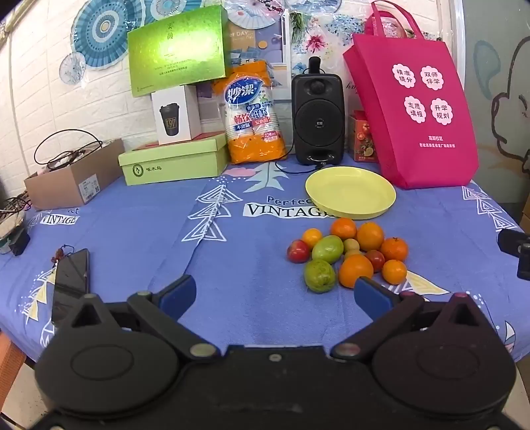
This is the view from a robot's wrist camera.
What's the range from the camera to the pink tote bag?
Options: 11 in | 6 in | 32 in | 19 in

19 in

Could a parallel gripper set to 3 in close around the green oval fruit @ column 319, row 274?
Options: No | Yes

Yes

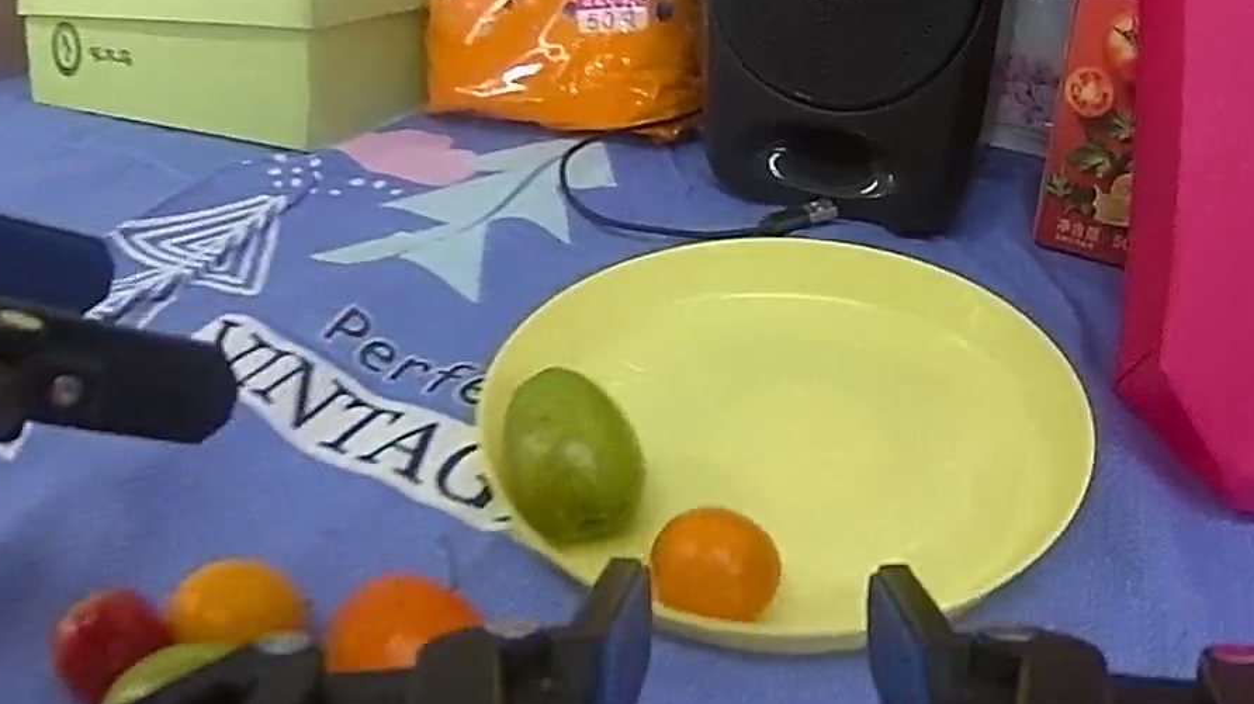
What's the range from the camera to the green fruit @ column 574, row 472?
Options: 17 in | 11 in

11 in

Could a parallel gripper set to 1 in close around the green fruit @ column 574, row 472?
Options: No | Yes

No

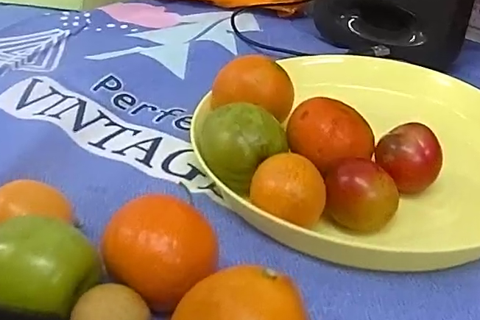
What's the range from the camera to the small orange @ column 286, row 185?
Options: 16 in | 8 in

8 in

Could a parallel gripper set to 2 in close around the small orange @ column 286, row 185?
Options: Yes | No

Yes

